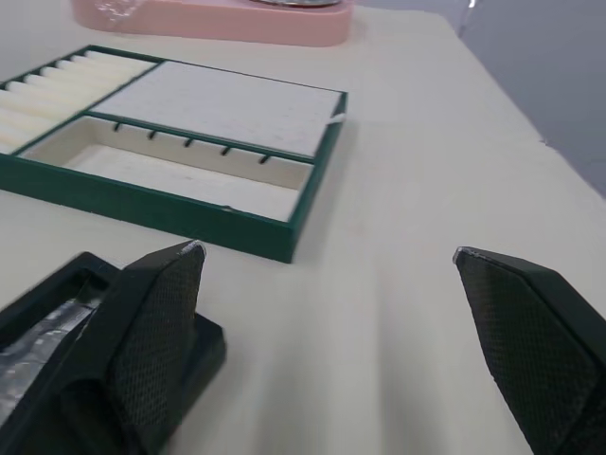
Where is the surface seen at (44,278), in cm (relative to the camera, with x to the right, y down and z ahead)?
(-9.4, 1.8, 13.5)

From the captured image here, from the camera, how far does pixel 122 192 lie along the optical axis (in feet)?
0.567

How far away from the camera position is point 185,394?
0.112m

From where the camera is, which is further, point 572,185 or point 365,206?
point 572,185

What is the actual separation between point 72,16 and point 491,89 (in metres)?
0.456

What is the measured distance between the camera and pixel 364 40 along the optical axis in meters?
0.460

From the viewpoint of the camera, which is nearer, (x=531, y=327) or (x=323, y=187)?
(x=531, y=327)

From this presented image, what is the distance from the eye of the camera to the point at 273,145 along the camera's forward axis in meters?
0.208

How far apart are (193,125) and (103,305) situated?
0.556 feet

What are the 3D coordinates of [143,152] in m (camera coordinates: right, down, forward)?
(-0.095, -0.046, 0.219)

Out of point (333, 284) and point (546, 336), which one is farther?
point (333, 284)

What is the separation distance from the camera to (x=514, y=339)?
7.6cm

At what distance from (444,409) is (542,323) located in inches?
2.86

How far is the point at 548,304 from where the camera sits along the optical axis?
68 mm

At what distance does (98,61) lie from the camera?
0.909 ft

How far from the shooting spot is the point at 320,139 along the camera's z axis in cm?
21.6

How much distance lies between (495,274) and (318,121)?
17.0 centimetres

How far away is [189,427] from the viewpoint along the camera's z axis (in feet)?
0.371

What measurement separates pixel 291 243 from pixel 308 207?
29mm

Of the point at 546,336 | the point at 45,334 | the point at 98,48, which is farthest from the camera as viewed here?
the point at 98,48

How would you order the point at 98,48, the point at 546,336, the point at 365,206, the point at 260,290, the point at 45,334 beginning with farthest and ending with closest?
the point at 98,48 > the point at 365,206 > the point at 260,290 > the point at 45,334 > the point at 546,336

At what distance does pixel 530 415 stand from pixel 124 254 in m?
0.156

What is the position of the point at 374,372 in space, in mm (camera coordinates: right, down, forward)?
(26, 51, 134)
